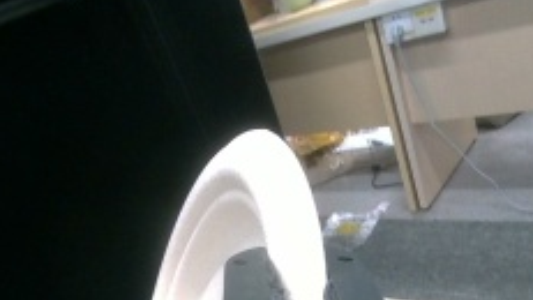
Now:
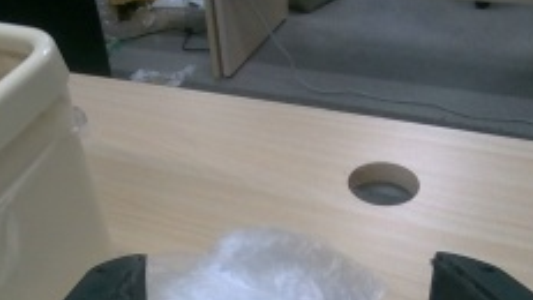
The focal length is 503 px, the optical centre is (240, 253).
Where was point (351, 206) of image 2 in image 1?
out of view
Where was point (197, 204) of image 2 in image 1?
out of view
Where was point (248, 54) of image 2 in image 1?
[442, 182]
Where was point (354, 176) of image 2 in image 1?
out of view
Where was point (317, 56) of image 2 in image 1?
[521, 172]
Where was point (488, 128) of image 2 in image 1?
out of view
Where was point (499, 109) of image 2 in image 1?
out of view
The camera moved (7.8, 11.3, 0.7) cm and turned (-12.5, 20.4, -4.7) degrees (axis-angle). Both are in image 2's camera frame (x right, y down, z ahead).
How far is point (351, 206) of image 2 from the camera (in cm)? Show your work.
In image 1: out of view, so can't triangulate
Depth by eye ~ 34.7 cm
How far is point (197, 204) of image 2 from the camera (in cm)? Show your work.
In image 1: out of view, so can't triangulate
Depth by eye ~ 36.3 cm
